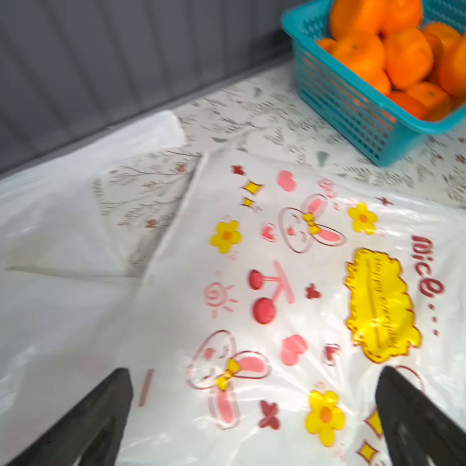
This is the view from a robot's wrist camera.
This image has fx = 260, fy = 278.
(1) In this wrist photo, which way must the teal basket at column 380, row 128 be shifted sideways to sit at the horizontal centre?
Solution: left
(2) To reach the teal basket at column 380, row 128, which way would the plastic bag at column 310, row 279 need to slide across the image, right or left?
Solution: right
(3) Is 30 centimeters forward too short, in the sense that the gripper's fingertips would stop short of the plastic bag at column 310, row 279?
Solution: no
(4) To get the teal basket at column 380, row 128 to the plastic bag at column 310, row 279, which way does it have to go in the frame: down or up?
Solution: down
